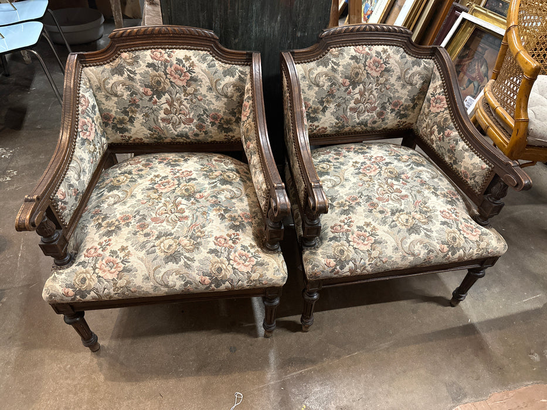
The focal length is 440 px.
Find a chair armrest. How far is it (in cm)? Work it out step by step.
Pixel: (262, 156)
Edges: (253, 53), (276, 246)
Apparent size = sqrt((276 - 253)**2 + (246 - 53)**2) = 194 px
Actual size ~ 49.8 cm
Depth = focal length * actual size / apparent size = 440 * 49.8 / 194 = 112.9 cm
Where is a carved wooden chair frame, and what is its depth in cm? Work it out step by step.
Pixel: (63, 154)
Edges: (84, 344), (201, 30)
Apparent size = sqrt((201 - 84)**2 + (344 - 30)**2) = 335 px
Actual size ~ 85.5 cm
Depth = focal length * actual size / apparent size = 440 * 85.5 / 335 = 112.3 cm
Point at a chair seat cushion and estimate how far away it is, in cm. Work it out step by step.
Pixel: (168, 232)
Edges: (54, 269), (260, 214)
Apparent size = sqrt((260 - 54)**2 + (269 - 214)**2) = 213 px
Actual size ~ 52.5 cm
Depth = focal length * actual size / apparent size = 440 * 52.5 / 213 = 108.5 cm
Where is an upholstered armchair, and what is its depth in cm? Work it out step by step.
Pixel: (163, 180)
Edges: (95, 349), (182, 28)
Apparent size = sqrt((182 - 95)**2 + (349 - 28)**2) = 333 px
Actual size ~ 87.4 cm
Depth = focal length * actual size / apparent size = 440 * 87.4 / 333 = 115.5 cm
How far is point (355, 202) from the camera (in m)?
1.22
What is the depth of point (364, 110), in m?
1.36
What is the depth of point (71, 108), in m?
1.13
